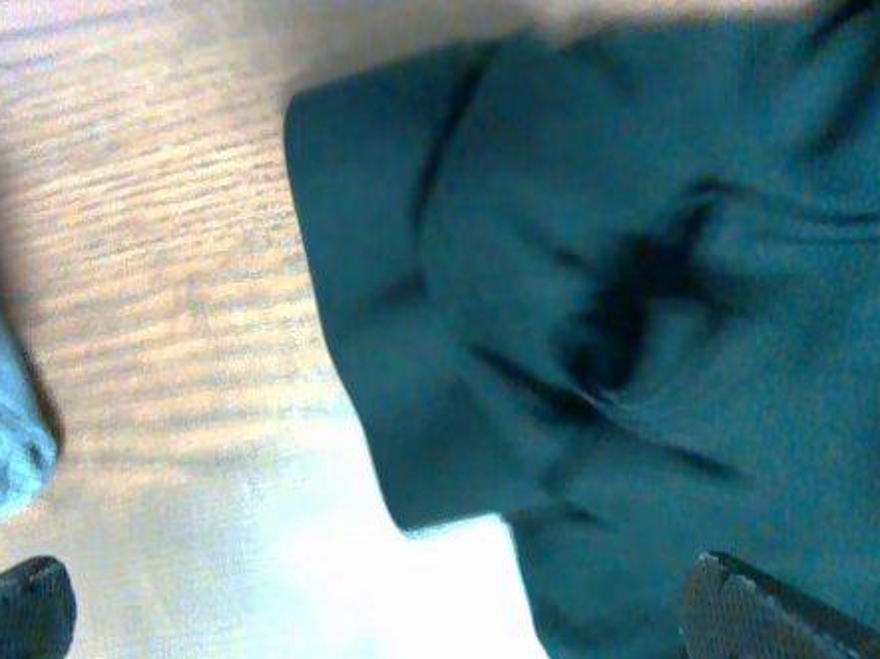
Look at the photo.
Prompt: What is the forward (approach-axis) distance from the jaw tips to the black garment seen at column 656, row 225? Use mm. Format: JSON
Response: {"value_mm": 172}

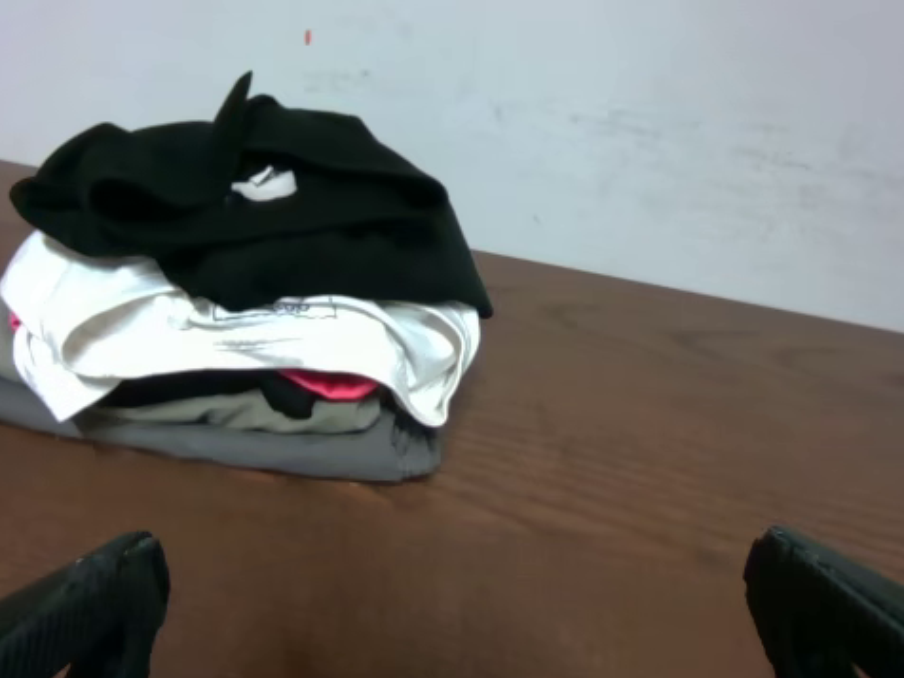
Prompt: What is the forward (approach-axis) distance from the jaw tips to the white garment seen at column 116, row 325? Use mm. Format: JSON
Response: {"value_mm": 177}

